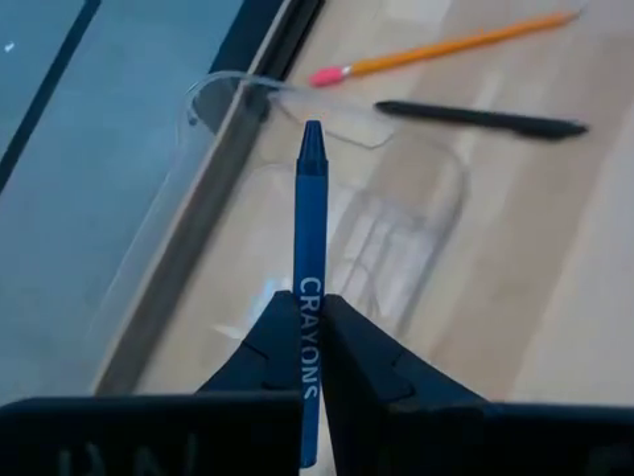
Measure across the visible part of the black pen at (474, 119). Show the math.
Real size ≈ 14.3 cm
Endpoints: (376, 108), (583, 133)
Size in pixels = √((583 − 376)² + (133 − 108)²) = 209 px
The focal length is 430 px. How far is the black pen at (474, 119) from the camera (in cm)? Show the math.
Depth = focal length × real size / size in pixels = 430 × 14.3 / 209 = 29.4 cm
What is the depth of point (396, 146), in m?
0.325
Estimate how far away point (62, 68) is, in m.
1.609
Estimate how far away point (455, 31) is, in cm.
33.3
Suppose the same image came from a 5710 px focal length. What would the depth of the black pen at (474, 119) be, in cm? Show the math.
Depth = focal length × real size / size in pixels = 5710 × 14.3 / 209 = 390.7 cm
